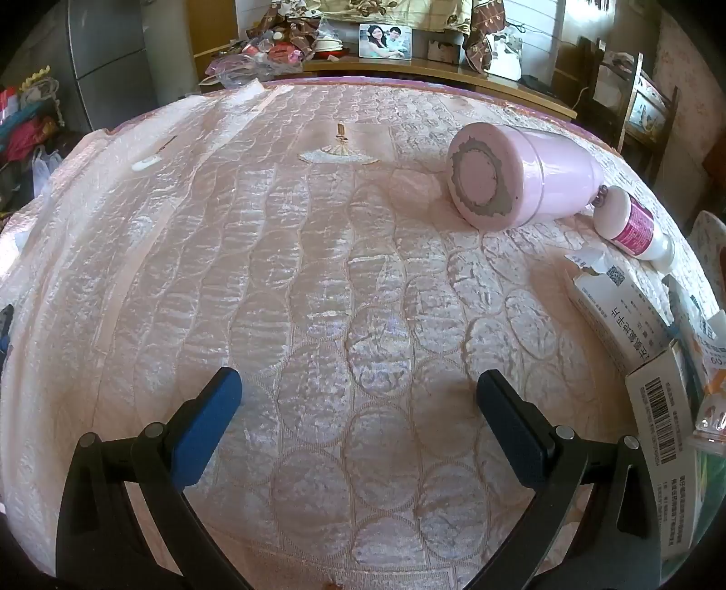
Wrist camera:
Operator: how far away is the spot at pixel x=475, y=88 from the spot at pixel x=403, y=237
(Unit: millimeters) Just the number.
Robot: 1255
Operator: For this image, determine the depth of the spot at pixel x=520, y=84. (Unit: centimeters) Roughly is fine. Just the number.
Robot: 95
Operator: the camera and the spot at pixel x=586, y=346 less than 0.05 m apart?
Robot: No
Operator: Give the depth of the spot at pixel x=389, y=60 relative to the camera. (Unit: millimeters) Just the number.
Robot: 943
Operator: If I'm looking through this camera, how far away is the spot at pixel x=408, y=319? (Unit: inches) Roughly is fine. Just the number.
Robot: 5
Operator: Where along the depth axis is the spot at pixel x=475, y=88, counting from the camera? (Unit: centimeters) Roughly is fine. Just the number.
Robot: 90
